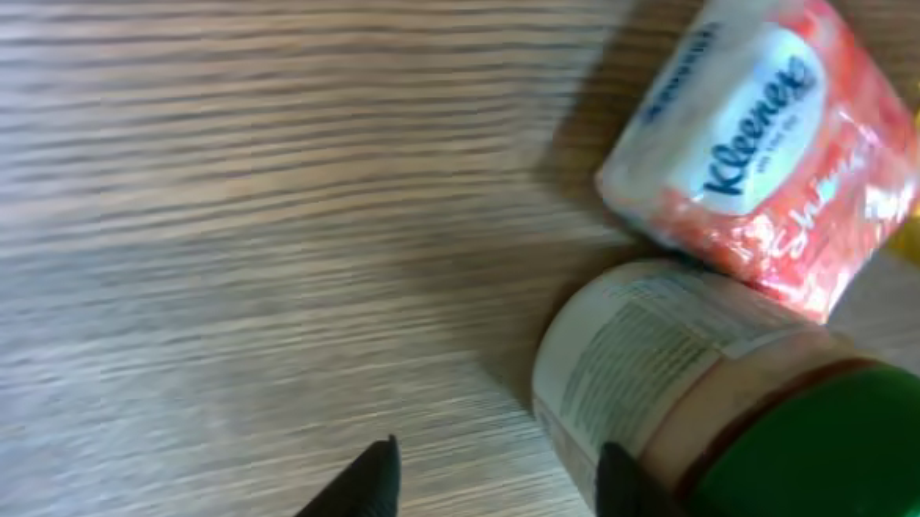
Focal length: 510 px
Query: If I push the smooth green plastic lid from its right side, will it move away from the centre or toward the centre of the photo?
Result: toward the centre
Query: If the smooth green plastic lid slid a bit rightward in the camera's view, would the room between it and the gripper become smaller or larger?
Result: larger
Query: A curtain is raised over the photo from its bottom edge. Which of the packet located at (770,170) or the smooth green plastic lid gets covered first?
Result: the smooth green plastic lid
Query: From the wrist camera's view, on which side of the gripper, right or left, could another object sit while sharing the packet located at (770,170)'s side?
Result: right
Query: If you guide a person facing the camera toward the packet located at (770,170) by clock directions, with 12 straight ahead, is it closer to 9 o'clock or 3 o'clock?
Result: 9 o'clock
